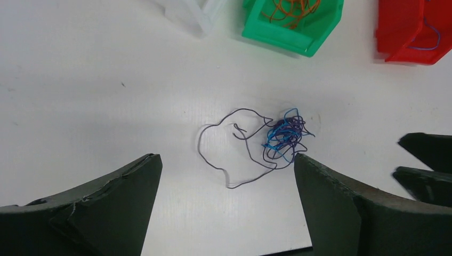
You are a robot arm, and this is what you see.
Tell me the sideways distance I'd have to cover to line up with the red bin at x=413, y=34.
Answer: Maybe 301mm right.
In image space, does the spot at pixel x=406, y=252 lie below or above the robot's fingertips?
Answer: In the camera image, the spot at pixel x=406, y=252 is below the robot's fingertips.
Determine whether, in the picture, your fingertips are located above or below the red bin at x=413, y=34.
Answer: The fingertips appear below the red bin at x=413, y=34 in the picture.
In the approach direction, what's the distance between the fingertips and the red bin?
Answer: Around 269mm forward.
